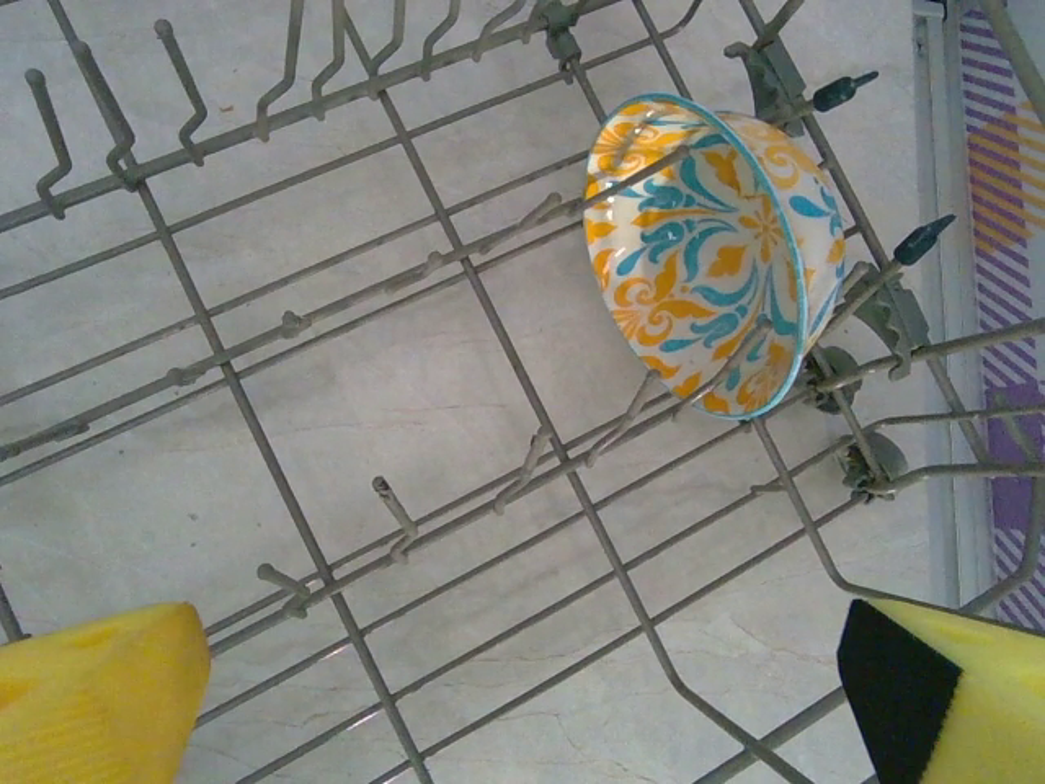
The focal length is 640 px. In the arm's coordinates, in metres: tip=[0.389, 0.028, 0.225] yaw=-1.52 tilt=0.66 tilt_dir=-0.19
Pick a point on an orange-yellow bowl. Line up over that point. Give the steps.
Orange-yellow bowl: pixel (719, 252)
Where the gripper would land: (440, 550)
Gap right in the picture ≈ 0.114 m
Gap up in the picture ≈ 0.126 m
Picture right, in the arm's axes = (cos(yaw), sin(yaw)) = (cos(-1.52), sin(-1.52)) = (0.051, -0.999)
Picture up, in the arm's axes = (-sin(yaw), cos(yaw)) = (0.999, 0.051)
Move = gap right × picture right + gap up × picture up = 0.114 × (0.051, -0.999) + 0.126 × (0.999, 0.051) = (0.132, -0.107) m
Goal = tip + move = (0.389, 0.028) + (0.132, -0.107) = (0.521, -0.079) m
Length of the move = √(0.132² + (-0.107)²) = 0.170 m
Lined up already (within 0.02 m)? 0.170 ≥ 0.02, so no
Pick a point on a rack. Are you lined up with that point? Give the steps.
Rack: pixel (209, 335)
Where the gripper would land: (440, 550)
Gap right in the picture ≈ -0.100 m
Gap up in the picture ≈ 0.092 m
Picture right, in the arm's axes = (cos(yaw), sin(yaw)) = (cos(-1.52), sin(-1.52)) = (0.051, -0.999)
Picture up, in the arm's axes = (-sin(yaw), cos(yaw)) = (0.999, 0.051)
Move = gap right × picture right + gap up × picture up = -0.100 × (0.051, -0.999) + 0.092 × (0.999, 0.051) = (0.087, 0.105) m
Goal = tip + move = (0.389, 0.028) + (0.087, 0.105) = (0.476, 0.133) m
Length of the move = √(0.087² + 0.105²) = 0.136 m
Lined up (within 0.02 m)? 0.136 ≥ 0.02, so no
